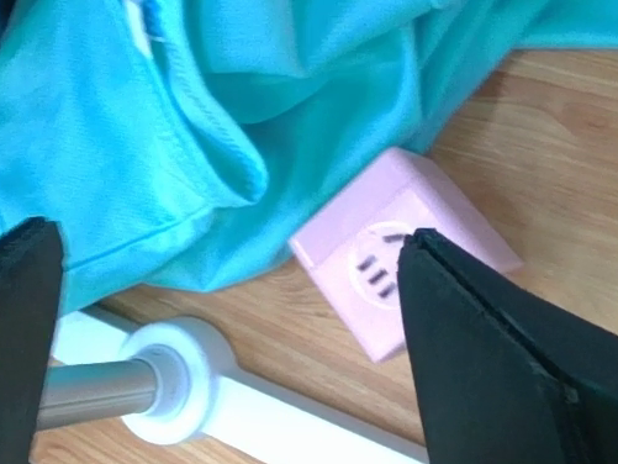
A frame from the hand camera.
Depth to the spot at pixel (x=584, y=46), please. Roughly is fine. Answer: Close to 33 cm.
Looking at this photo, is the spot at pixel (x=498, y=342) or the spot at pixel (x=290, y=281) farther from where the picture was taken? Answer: The spot at pixel (x=290, y=281) is more distant.
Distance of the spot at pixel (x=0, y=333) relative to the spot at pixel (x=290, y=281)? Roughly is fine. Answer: Roughly 28 cm in a straight line.
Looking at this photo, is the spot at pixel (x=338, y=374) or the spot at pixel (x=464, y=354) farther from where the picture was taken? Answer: That would be the spot at pixel (x=338, y=374).
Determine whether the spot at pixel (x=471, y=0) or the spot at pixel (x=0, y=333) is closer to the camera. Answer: The spot at pixel (x=0, y=333) is closest.
